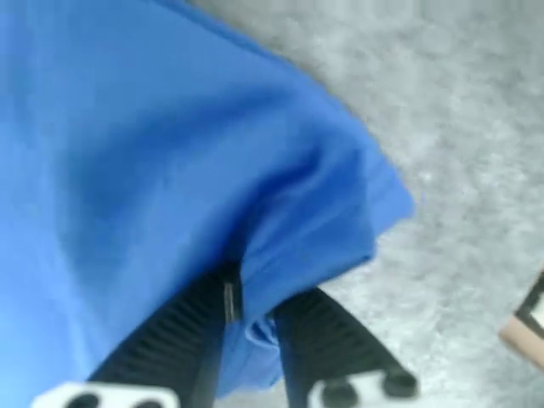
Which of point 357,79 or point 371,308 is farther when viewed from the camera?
point 371,308

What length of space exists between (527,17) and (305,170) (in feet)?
0.208

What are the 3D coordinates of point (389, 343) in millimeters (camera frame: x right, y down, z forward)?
(43, 51, 140)

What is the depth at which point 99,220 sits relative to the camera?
0.107 meters

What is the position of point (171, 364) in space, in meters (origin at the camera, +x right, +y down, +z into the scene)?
(-0.022, 0.036, 0.086)

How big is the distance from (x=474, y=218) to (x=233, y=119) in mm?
78

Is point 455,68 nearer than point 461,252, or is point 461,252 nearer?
point 455,68

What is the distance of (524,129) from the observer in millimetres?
103

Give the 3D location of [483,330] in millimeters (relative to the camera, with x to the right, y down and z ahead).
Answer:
(76, 45, 137)

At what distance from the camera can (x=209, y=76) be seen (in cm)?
9.0

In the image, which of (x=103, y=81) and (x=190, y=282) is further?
(x=190, y=282)

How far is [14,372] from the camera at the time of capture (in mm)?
137

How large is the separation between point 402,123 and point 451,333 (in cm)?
8.2

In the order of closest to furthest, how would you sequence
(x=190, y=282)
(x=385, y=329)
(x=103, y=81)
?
(x=103, y=81) < (x=190, y=282) < (x=385, y=329)

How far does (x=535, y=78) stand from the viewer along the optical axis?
9.7 centimetres

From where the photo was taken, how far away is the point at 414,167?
108mm

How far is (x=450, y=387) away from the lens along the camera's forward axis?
0.500 ft

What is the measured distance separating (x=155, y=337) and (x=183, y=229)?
2.9 centimetres

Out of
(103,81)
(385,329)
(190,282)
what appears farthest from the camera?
(385,329)

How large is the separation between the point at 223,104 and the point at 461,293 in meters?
0.100

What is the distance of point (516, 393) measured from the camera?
15.5 centimetres

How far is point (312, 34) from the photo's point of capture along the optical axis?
9.1cm

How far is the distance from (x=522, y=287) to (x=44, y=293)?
0.154 metres
